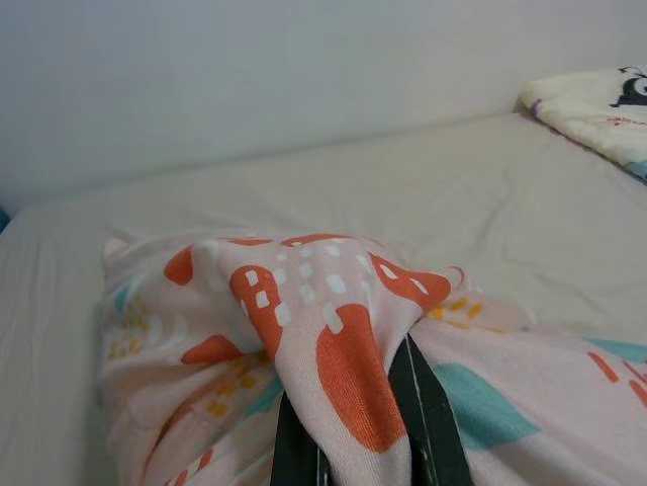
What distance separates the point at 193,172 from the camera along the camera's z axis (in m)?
0.896

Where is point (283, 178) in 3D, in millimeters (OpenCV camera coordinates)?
(-93, -132, 861)

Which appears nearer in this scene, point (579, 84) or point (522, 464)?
point (522, 464)

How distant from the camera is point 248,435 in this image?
110mm

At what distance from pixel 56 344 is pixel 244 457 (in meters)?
0.592

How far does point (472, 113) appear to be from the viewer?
105.9 centimetres

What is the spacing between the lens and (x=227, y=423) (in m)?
0.126

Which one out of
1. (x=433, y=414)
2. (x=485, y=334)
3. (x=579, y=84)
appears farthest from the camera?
(x=579, y=84)

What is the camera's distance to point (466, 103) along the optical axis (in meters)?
1.035

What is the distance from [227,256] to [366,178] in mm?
751

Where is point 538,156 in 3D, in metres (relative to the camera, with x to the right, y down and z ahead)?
(0.467, -0.190, 0.913)

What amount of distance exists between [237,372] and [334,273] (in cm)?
6.5

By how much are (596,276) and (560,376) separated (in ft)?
2.016

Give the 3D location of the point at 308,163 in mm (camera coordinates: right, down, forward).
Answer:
(-42, -172, 904)

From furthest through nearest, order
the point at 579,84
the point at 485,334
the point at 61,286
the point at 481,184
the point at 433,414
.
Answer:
the point at 579,84, the point at 481,184, the point at 61,286, the point at 485,334, the point at 433,414

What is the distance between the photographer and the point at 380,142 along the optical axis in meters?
0.971

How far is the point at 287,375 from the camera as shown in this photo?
0.241 feet

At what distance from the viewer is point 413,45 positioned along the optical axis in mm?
902

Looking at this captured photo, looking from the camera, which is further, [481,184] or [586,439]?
[481,184]

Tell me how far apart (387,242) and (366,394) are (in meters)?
0.639

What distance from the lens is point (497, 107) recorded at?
107.3 centimetres

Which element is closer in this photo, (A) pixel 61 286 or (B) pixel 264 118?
(A) pixel 61 286

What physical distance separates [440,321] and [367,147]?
2.873 ft
